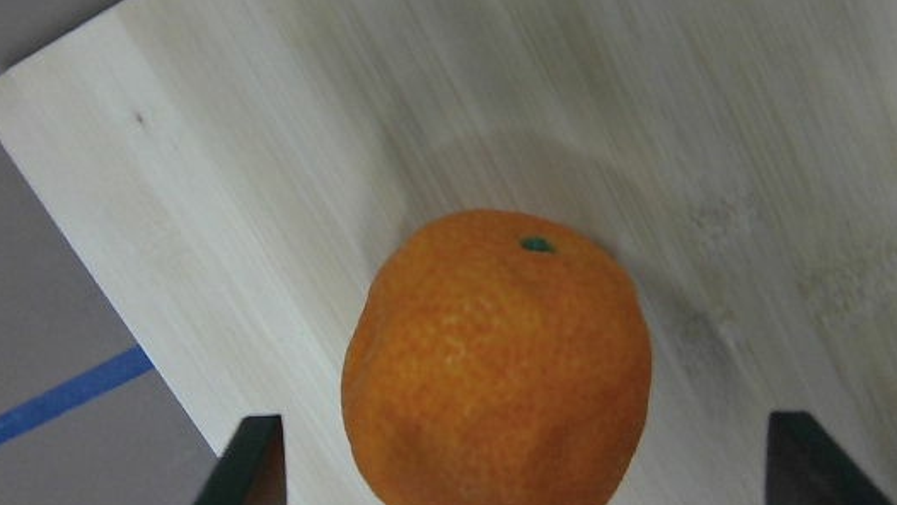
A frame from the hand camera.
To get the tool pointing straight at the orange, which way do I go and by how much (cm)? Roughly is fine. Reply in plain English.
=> Centering the claw on the orange means moving it 1 cm to the left and 2 cm up.
